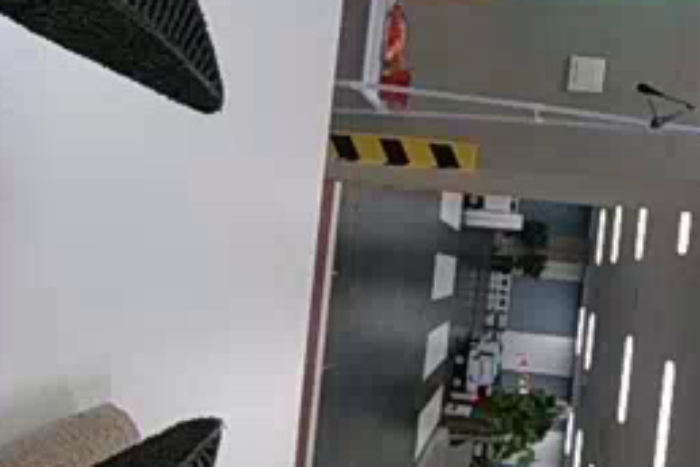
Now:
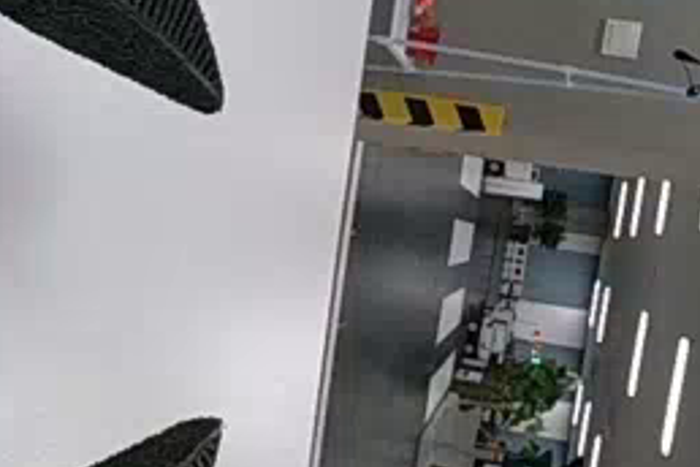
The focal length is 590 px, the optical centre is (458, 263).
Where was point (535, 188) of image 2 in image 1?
[515, 219]
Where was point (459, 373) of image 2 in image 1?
[448, 407]
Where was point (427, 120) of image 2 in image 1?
[402, 160]
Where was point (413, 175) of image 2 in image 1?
[393, 212]
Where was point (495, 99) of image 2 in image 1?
[467, 137]
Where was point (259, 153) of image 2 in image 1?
[228, 214]
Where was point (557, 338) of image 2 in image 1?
[545, 367]
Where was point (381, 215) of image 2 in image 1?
[361, 254]
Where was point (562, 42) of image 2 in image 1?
[530, 80]
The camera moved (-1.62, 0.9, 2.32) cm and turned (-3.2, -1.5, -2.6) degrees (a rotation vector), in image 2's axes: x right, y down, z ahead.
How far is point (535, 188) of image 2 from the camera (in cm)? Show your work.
Match in image 1: (515, 219)
Lens distortion: small
Corrected for the turn = (515, 219) rotated by (3.2, 1.5, 2.6) degrees = (534, 189)
Disparity in x = 534 - 535 = -1 px, too small to triangulate
Depth ≈ 903.8 cm
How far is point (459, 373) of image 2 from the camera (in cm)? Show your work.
Match in image 1: (448, 407)
Lens distortion: small
Corrected for the turn = (448, 407) rotated by (3.2, 1.5, 2.6) degrees = (458, 372)
Disparity in x = 458 - 459 = -1 px, too small to triangulate
Depth ≈ 905.8 cm
